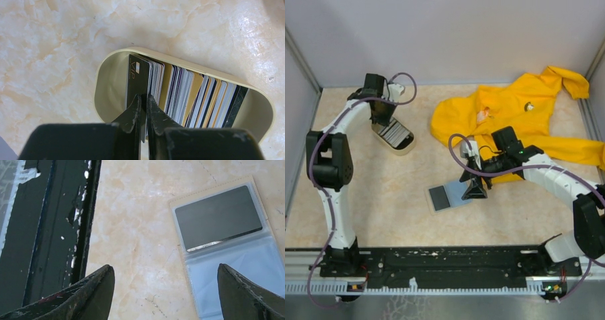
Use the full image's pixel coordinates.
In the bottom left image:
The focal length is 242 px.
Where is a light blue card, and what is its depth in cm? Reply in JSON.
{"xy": [259, 264], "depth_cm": 24.6}
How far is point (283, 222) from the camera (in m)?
0.259
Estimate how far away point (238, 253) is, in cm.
25.5
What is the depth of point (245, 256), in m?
0.252
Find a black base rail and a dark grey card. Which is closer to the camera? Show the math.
Black base rail: pixel (55, 186), depth ≈ 34.5 cm
Dark grey card: pixel (218, 217), depth ≈ 26.8 cm
Compare the depths: 26.8 < 34.5
Closer to the camera: dark grey card
